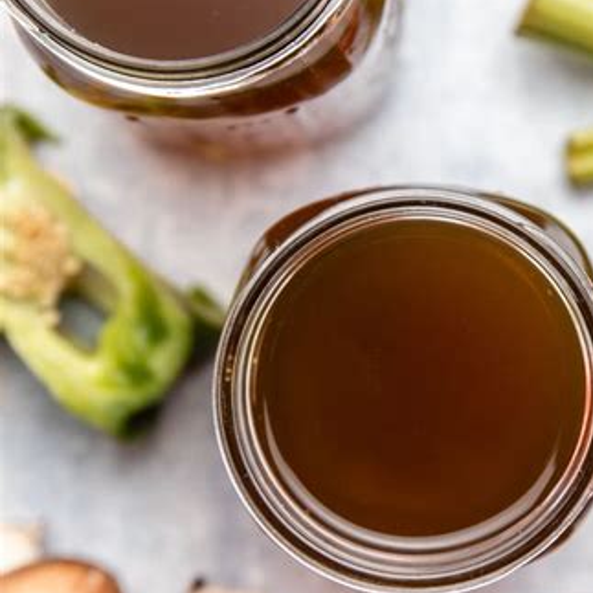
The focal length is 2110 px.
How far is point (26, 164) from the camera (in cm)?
51.1
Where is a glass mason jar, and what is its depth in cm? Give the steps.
Pixel: (413, 544)
Edges: (395, 592), (436, 188)
Apparent span = √((436 - 395)² + (592 - 188)²) = 406 px
Physical span ≈ 8.7 cm
Distance from the camera = focal length × physical span / apparent span = 2110 × 8.7 / 406 = 45.2 cm
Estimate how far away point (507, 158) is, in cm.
52.4
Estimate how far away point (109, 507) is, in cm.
52.6
